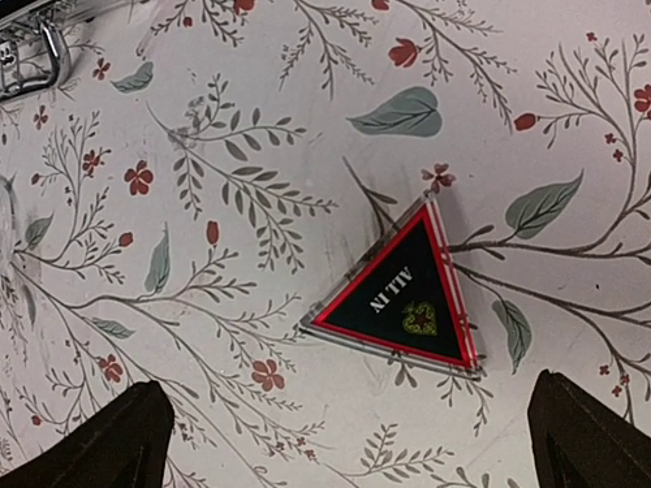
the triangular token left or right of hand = Right.
